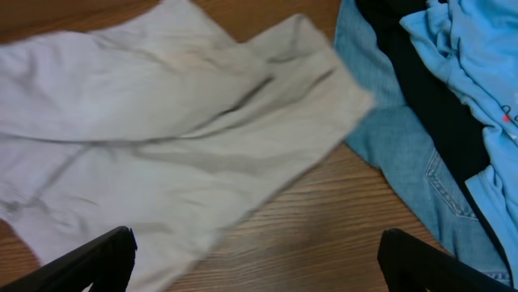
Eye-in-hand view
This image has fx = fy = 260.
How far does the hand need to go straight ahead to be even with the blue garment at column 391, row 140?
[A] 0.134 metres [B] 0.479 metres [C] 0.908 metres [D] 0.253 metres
[D] 0.253 metres
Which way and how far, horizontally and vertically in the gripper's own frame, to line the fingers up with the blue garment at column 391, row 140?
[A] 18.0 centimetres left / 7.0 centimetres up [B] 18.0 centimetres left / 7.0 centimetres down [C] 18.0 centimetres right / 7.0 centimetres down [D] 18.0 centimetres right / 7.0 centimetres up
[C] 18.0 centimetres right / 7.0 centimetres down
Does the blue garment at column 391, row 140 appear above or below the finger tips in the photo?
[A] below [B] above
[B] above
